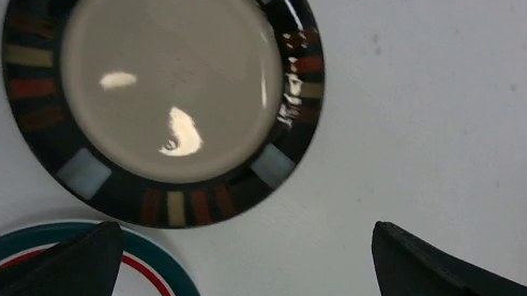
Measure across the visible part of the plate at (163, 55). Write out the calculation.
True size ≈ 21.9 cm
Opposite edges: (4, 74), (324, 74)
Apparent size = 324 − 4 = 320 px
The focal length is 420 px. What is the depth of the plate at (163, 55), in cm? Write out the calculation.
Distance = focal length × true size ÷ apparent size = 420 × 21.9 ÷ 320 = 28.7 cm
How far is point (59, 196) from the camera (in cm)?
28.5
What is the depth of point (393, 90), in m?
0.385
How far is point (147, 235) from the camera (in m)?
0.311
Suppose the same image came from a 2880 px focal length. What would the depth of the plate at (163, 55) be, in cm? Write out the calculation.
Distance = focal length × true size ÷ apparent size = 2880 × 21.9 ÷ 320 = 197.1 cm
